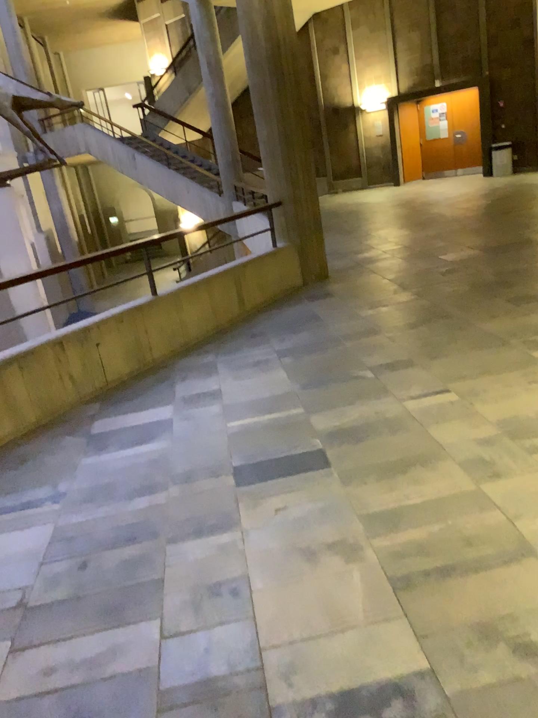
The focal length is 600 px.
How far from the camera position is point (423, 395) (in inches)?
128

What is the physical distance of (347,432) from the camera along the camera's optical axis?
3002 millimetres

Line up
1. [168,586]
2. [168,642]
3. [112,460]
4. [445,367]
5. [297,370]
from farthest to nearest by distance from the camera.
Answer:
[297,370] → [445,367] → [112,460] → [168,586] → [168,642]

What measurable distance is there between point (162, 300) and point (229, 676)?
3358mm

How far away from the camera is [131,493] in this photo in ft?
9.09

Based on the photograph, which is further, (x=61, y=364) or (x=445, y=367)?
(x=61, y=364)

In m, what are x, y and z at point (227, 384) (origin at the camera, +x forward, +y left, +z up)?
(3.91, 0.27, -0.22)

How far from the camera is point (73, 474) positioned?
306 cm

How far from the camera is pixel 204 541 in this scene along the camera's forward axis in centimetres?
233

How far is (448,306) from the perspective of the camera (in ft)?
15.5

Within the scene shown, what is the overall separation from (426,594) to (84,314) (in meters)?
3.14

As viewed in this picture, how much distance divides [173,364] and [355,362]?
4.70 ft

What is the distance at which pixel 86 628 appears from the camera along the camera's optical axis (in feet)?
6.47

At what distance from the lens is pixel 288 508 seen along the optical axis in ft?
8.07

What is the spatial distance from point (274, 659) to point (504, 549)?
851 mm

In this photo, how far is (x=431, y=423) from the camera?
293cm

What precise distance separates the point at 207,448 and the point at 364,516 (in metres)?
1.05

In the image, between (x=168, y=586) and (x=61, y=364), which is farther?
(x=61, y=364)

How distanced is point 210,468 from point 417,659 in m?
1.45

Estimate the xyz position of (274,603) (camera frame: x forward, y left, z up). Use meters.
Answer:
(1.95, -0.02, -0.82)

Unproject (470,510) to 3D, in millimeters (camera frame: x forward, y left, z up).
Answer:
(2232, -760, -596)

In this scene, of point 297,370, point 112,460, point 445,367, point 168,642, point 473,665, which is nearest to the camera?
point 473,665

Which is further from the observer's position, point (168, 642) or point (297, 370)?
point (297, 370)
